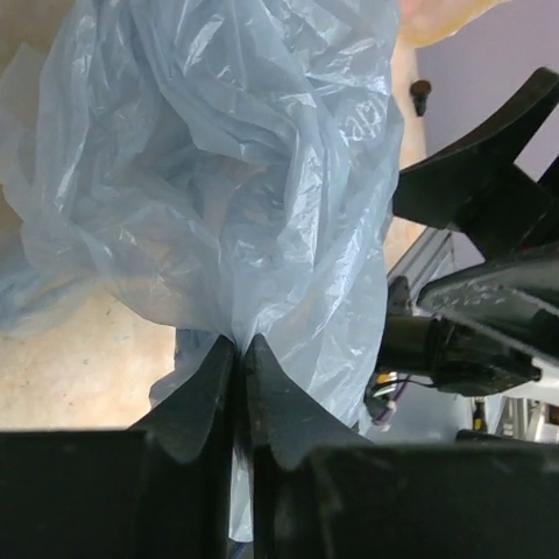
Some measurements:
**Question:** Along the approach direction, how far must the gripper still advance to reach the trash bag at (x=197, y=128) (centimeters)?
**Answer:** 4.8 cm

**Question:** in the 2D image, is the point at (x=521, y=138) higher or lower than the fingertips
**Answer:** higher

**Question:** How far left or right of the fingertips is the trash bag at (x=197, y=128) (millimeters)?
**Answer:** 13 mm left

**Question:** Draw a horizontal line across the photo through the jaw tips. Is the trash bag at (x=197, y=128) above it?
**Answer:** yes

